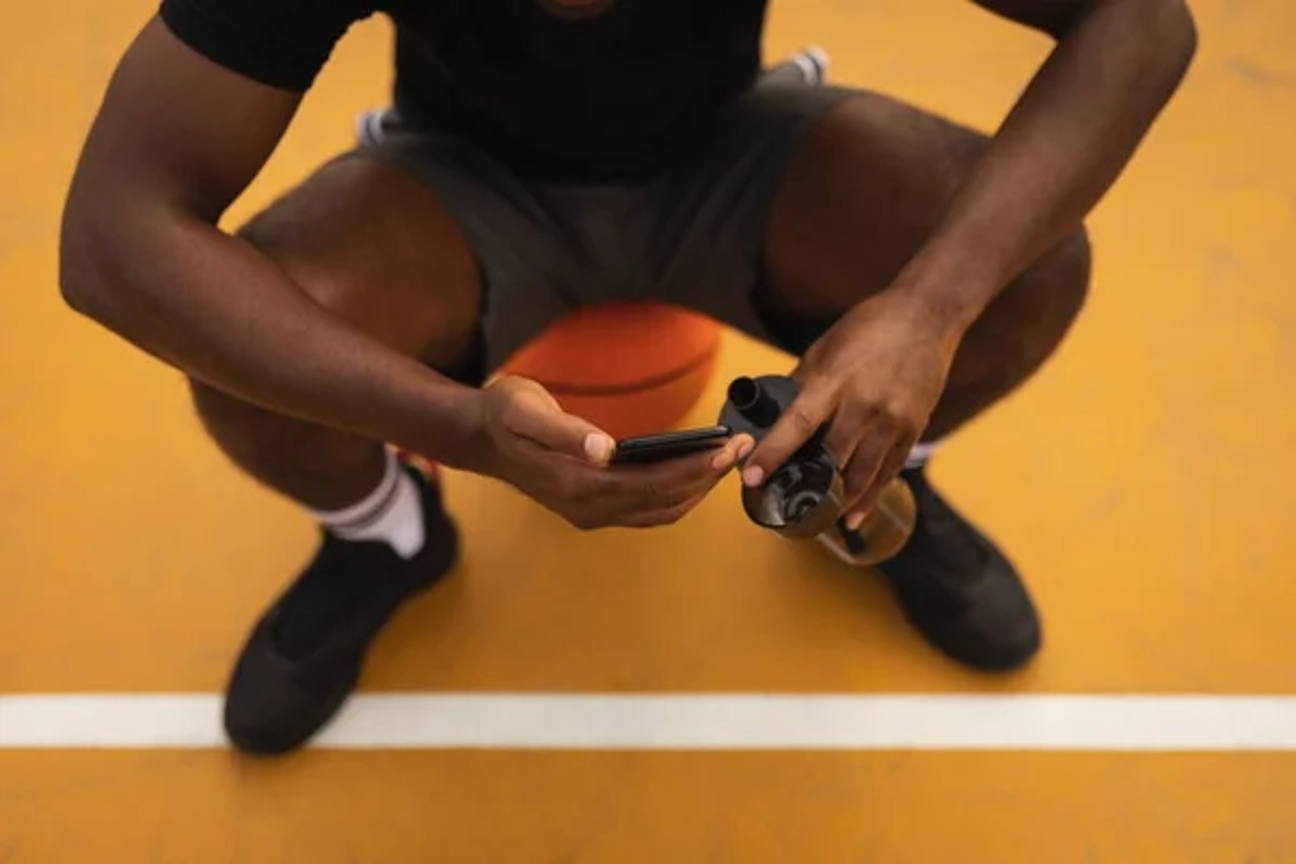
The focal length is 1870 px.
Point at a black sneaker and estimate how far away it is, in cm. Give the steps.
Position in the image: (327, 631)
Edge pixels: (232, 741), (439, 495)
Span in pixels = √((439 − 232)² + (741 − 495)²) = 322 px
Real span ≈ 32.2 cm
Distance from the camera = focal length × real span / span in pixels = 1870 × 32.2 / 322 = 187.0 cm
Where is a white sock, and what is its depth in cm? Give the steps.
Position in the image: (383, 513)
Edge pixels: (325, 525), (422, 504)
Span in pixels = √((422 − 325)² + (525 − 504)²) = 99 px
Real span ≈ 9.8 cm
Distance from the camera = focal length × real span / span in pixels = 1870 × 9.8 / 99 = 185.1 cm
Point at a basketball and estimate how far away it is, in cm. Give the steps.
Position in the image: (625, 363)
Edge pixels: (500, 370), (713, 361)
Span in pixels = √((713 − 500)² + (370 − 361)²) = 213 px
Real span ≈ 21.1 cm
Distance from the camera = focal length × real span / span in pixels = 1870 × 21.1 / 213 = 185.2 cm
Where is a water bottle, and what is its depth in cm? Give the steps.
Position in the image: (813, 482)
Edge pixels: (729, 387), (886, 558)
Span in pixels = √((886 − 729)² + (558 − 387)²) = 232 px
Real span ≈ 17.9 cm
Distance from the camera = focal length × real span / span in pixels = 1870 × 17.9 / 232 = 144.3 cm
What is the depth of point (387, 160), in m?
1.71
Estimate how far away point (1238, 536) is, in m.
1.98
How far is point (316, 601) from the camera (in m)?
1.88
